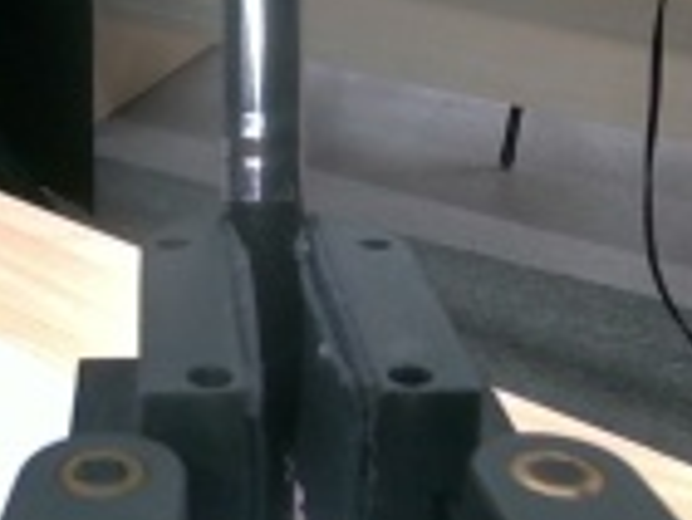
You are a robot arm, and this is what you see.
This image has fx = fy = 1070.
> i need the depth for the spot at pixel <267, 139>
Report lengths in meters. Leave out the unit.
0.109
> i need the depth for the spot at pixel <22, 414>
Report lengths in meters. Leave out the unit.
0.365
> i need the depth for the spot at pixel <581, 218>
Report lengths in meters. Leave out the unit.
1.726
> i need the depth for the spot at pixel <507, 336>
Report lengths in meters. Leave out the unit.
1.496
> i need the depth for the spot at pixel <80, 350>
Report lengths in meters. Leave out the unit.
0.426
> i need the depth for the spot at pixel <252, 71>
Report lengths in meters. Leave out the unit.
0.107
